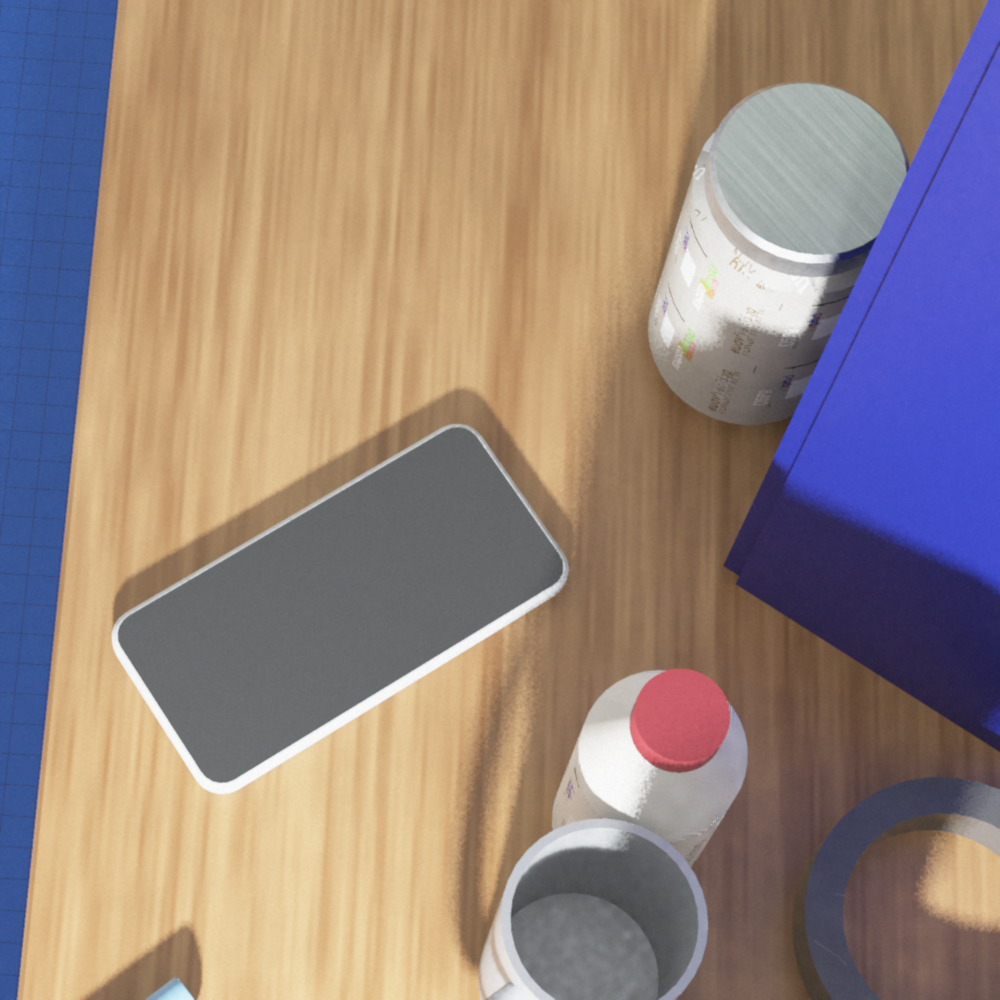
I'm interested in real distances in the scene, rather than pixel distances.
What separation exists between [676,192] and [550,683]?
0.21 metres

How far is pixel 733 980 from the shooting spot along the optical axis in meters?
0.95

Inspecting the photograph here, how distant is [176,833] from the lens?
0.96 meters

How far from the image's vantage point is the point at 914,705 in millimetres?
996

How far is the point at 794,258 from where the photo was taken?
2.955 feet

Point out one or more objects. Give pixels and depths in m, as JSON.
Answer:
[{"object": "bottle", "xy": [657, 759], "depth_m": 0.846}, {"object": "phone", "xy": [338, 607], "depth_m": 0.983}]

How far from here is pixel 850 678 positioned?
1.00 m

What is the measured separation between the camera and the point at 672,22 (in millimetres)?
1090

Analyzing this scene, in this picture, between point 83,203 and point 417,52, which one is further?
point 83,203

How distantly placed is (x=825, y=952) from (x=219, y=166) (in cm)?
37.7

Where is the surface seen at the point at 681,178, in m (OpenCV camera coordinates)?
(0.071, -0.125, 1.066)

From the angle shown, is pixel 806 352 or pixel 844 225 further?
pixel 806 352

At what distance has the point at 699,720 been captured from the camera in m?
0.85

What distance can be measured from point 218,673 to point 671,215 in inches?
10.06

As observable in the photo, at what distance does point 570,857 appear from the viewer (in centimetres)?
90.4

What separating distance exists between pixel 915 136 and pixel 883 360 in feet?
0.99

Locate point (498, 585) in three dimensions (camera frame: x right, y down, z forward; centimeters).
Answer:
(-0.1, 3.1, 99.1)
